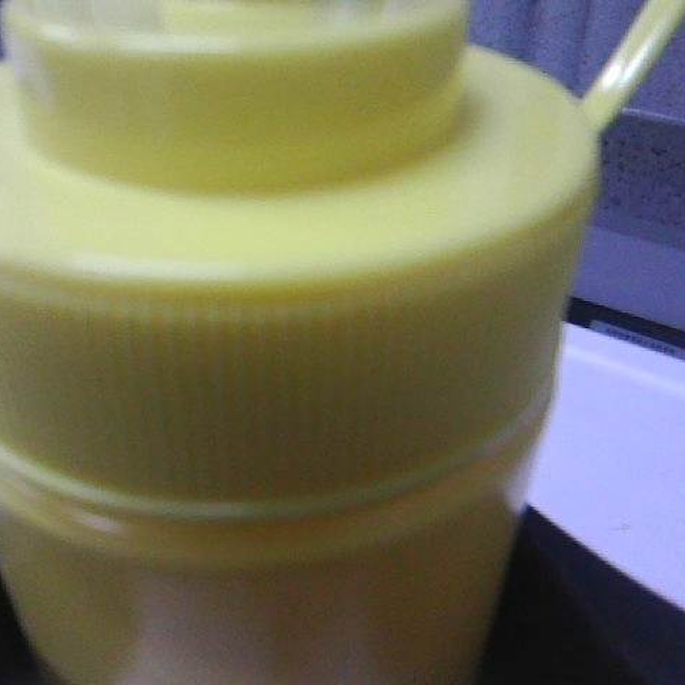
Query: Starting from the current fingertip position, how should the arm move in the gripper frame to reach the bottle located at (241, 253)?
Result: Left: 0.4 centimeters; up: 6.0 centimeters; back: 5.6 centimeters
